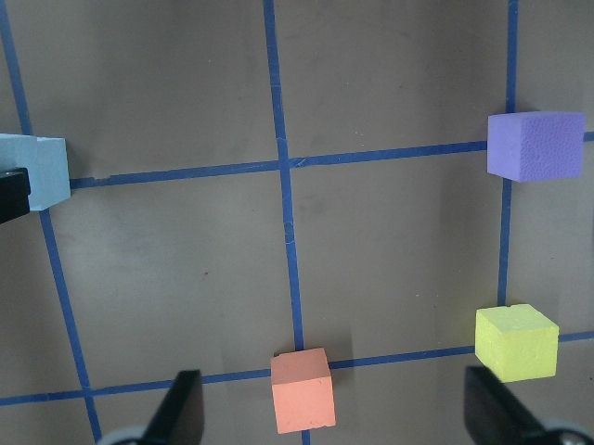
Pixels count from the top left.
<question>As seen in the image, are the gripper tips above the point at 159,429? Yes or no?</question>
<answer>Yes.</answer>
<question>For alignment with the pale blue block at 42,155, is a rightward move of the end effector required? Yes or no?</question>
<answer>No</answer>
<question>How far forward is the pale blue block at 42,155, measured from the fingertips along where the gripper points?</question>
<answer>228 mm forward.</answer>
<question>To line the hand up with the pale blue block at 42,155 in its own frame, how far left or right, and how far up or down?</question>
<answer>238 mm left, then 92 mm up.</answer>
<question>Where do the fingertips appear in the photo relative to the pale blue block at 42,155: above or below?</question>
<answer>Below.</answer>
